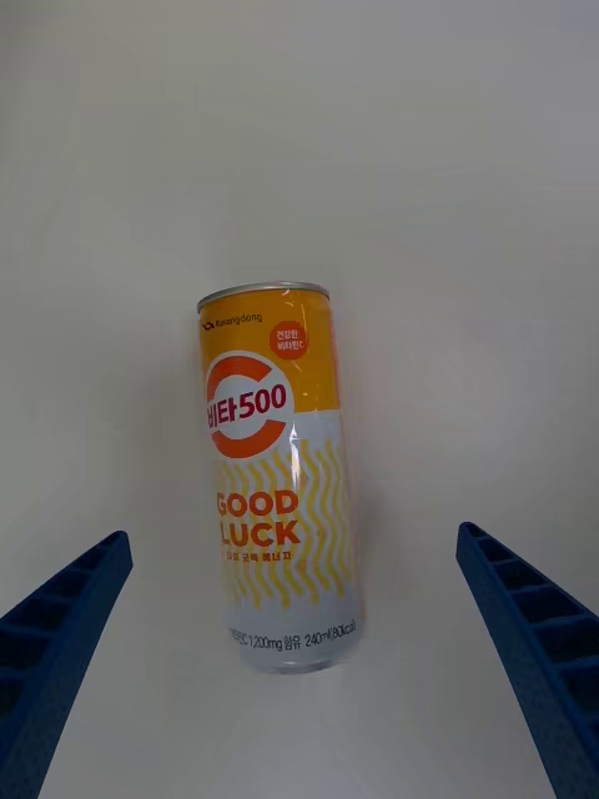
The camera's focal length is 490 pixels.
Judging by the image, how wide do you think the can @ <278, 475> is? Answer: roughly 4.6 centimeters
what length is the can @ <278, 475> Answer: roughly 13.2 centimeters
